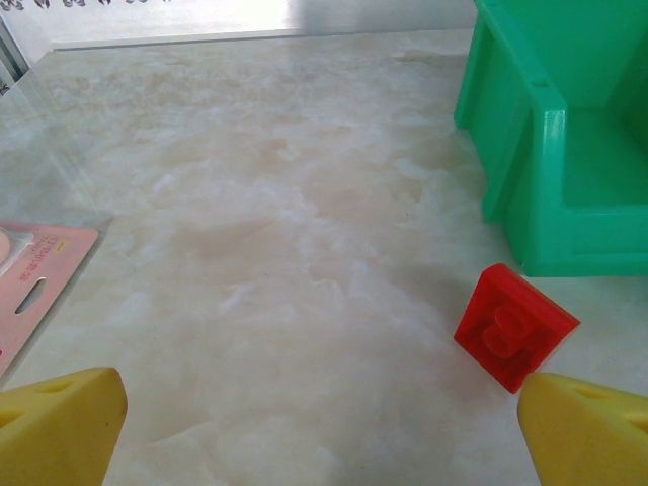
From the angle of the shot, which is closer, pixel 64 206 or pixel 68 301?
pixel 68 301

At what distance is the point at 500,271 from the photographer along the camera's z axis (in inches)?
5.49

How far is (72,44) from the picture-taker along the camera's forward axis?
40.6 cm

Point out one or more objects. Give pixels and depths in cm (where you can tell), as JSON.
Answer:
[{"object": "green bin", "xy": [567, 152]}, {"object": "red lego", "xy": [514, 326], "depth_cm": 13.8}]

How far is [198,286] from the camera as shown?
0.653 feet

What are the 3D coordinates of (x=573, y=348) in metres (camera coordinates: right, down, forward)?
(0.109, 0.044, 0.168)

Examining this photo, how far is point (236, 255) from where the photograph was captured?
211 millimetres

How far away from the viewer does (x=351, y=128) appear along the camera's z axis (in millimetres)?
285

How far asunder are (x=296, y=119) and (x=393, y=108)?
7.4cm

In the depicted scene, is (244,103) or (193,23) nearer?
(244,103)

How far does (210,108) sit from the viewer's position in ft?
1.024

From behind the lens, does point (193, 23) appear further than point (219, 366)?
Yes

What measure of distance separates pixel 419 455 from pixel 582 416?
0.085m

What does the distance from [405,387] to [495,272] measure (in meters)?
0.059

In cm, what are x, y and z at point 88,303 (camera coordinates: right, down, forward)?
(-11.3, 2.8, 19.5)

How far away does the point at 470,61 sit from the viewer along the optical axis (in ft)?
0.789

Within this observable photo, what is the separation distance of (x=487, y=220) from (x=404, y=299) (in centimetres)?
7.0

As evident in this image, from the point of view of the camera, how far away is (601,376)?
16.0cm
